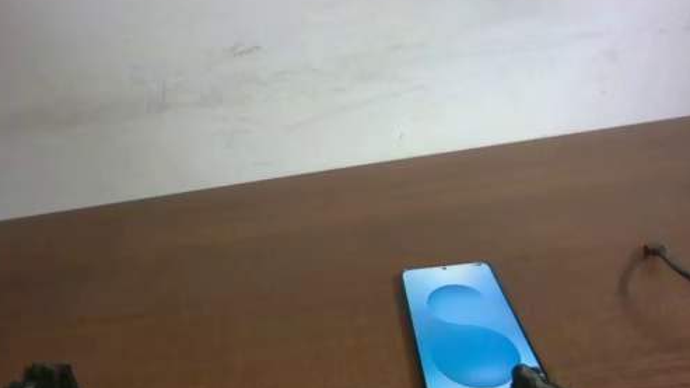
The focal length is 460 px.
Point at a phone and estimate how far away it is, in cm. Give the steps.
Position in the image: (473, 343)
Edges: (421, 358), (525, 337)
Size in pixels = sqrt((525 - 421)^2 + (358 - 337)^2) = 106 px
Real size ≈ 7.4 cm
Depth = focal length * real size / size in pixels = 460 * 7.4 / 106 = 32.1 cm
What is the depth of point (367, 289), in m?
0.392
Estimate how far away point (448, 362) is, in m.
0.303
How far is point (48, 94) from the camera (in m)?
0.572
